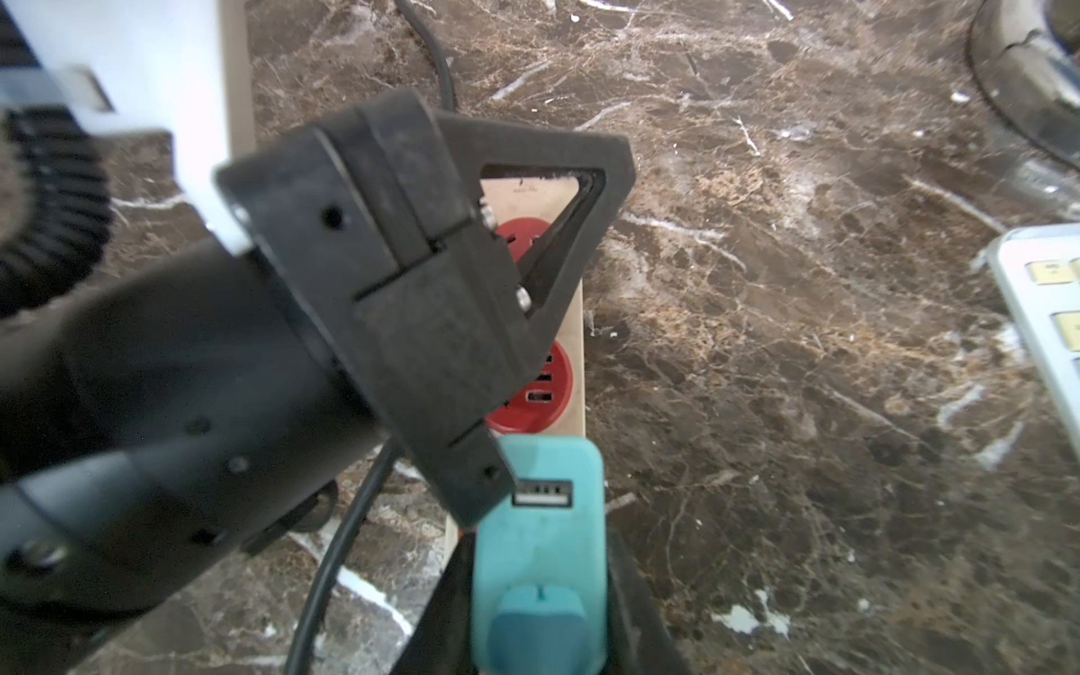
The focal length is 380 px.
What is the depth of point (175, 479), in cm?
6.2
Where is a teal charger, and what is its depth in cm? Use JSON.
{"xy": [541, 542], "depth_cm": 7.3}
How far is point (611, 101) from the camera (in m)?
0.211
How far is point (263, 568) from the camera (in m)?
0.150
